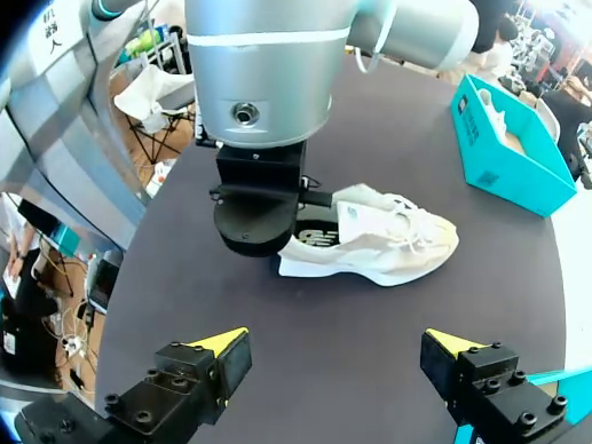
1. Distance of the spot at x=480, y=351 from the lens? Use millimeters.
about 58mm
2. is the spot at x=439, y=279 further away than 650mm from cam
no
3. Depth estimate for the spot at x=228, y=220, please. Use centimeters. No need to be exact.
about 19cm
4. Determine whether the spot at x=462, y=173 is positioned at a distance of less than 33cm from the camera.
no
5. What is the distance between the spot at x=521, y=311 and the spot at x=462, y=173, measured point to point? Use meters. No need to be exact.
about 0.34m
